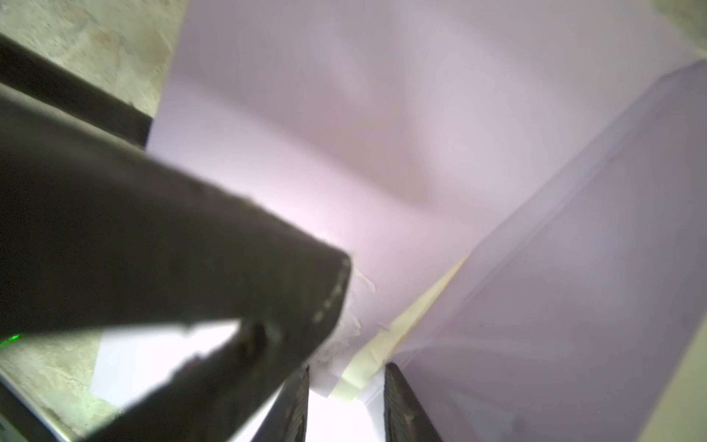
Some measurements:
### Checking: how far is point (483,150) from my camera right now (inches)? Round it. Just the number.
3

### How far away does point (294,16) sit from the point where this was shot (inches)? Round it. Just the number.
3

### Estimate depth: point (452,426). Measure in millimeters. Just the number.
93

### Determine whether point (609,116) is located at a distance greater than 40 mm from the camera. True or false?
true

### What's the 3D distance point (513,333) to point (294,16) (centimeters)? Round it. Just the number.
12

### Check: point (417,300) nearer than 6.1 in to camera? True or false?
true

